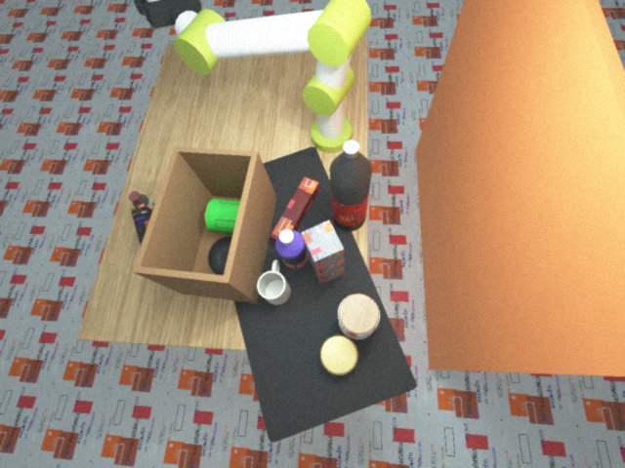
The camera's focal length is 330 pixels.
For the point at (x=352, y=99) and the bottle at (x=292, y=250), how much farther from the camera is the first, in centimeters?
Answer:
about 30.0cm
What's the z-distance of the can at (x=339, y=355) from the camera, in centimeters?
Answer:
about 74.4cm
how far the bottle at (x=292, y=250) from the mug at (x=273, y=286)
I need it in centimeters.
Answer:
about 14.6cm
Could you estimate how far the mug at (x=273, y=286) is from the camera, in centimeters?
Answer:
about 84.8cm
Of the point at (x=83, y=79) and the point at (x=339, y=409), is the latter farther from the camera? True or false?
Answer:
false
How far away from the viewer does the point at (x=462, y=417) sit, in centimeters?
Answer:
about 127.8cm
